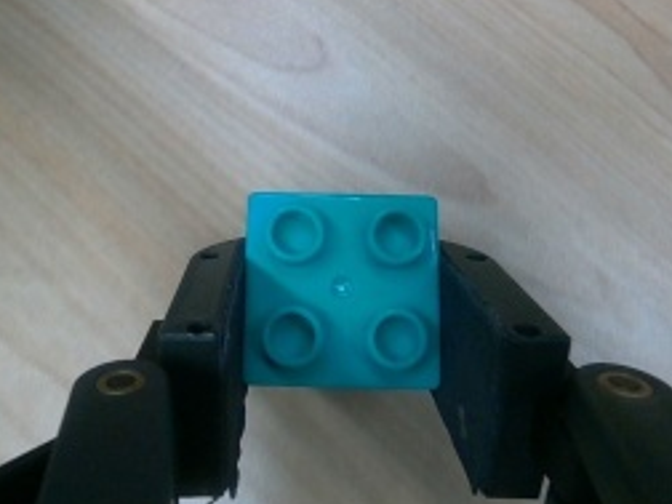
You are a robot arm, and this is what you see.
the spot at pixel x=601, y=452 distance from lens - 0.065 m
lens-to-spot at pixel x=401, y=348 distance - 0.096 m
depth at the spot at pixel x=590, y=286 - 0.133 m
